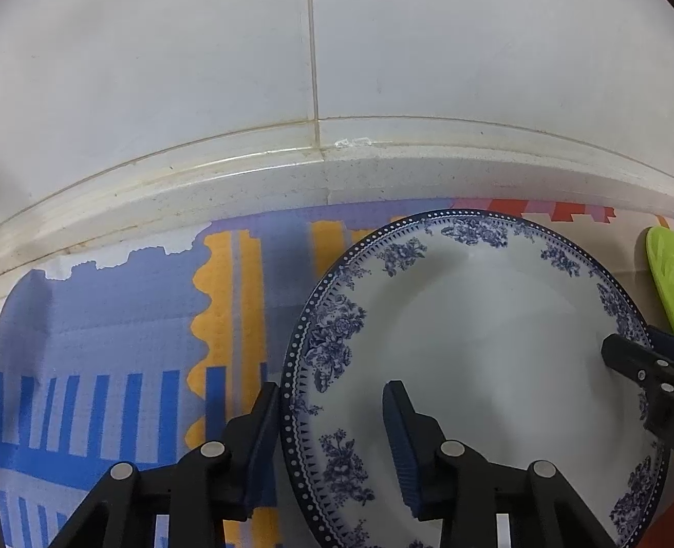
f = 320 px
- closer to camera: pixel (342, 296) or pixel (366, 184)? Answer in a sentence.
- Pixel (342, 296) is the nearer one.
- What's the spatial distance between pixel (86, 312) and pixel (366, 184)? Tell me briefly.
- Approximately 18.5 cm.
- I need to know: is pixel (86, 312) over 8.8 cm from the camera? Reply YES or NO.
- YES
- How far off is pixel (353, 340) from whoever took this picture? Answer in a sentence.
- I'd say 13.3 cm.
